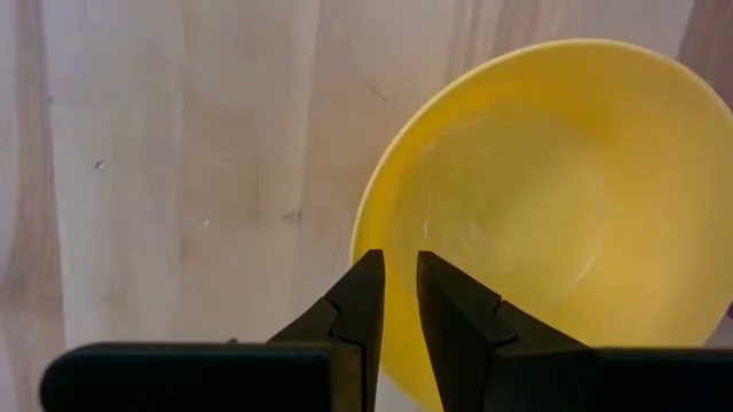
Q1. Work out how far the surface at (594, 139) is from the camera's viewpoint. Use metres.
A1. I'd say 0.131 metres.

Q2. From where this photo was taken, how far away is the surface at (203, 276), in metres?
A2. Looks like 0.144 metres.

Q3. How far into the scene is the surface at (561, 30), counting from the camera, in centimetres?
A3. Its depth is about 13.3 centimetres.

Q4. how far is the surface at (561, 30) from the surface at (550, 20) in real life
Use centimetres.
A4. Roughly 0.6 centimetres in a straight line.

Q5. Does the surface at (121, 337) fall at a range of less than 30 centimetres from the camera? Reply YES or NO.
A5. YES

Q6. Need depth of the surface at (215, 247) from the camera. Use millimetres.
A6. The camera is 142 millimetres from the surface at (215, 247).

